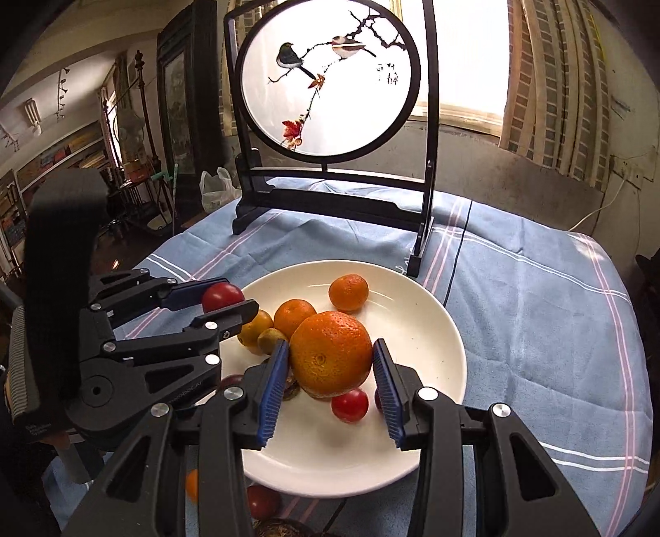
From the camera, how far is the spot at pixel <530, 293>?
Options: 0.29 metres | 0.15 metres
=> 0.29 metres
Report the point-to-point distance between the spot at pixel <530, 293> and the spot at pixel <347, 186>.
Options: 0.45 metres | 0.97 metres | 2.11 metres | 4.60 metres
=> 0.45 metres
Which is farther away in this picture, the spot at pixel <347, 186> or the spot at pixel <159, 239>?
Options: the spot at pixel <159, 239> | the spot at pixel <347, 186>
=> the spot at pixel <159, 239>
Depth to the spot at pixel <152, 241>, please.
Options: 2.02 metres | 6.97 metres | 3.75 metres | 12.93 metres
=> 2.02 metres
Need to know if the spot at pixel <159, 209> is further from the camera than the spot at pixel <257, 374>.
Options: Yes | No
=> Yes
